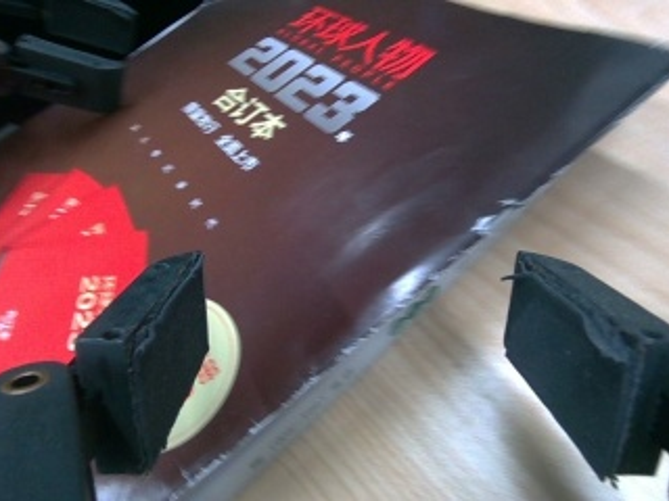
Please report the distance between the lens and the spot at x=391, y=236. 12.9 centimetres.
Estimate the camera's range to the spot at x=337, y=355. 11.5 centimetres.
Find the depth of the spot at x=308, y=209. 14.3 centimetres.
Which lies at the greater depth: the spot at x=498, y=472 or the spot at x=147, y=439? The spot at x=498, y=472.
Please tell me whether the spot at x=277, y=259 or the spot at x=502, y=49 is farther from the camera. The spot at x=502, y=49.
